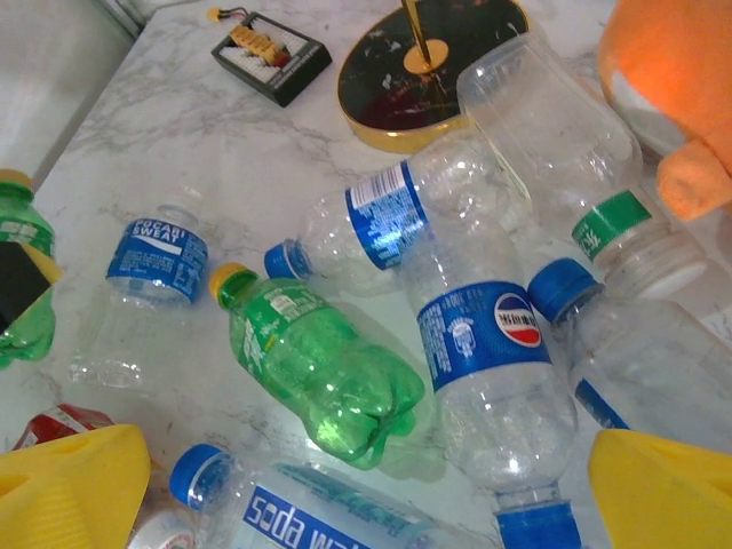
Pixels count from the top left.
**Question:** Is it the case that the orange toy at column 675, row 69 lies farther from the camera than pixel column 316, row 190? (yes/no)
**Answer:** No

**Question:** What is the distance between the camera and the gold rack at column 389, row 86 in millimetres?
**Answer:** About 349 mm

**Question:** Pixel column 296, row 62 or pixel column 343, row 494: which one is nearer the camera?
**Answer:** Pixel column 343, row 494

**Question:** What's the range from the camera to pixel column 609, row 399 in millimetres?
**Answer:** About 176 mm

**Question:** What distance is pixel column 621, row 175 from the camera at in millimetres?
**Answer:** About 222 mm

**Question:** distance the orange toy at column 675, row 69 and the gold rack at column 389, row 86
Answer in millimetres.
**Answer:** About 197 mm

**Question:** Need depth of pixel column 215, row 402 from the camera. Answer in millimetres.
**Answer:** About 308 mm

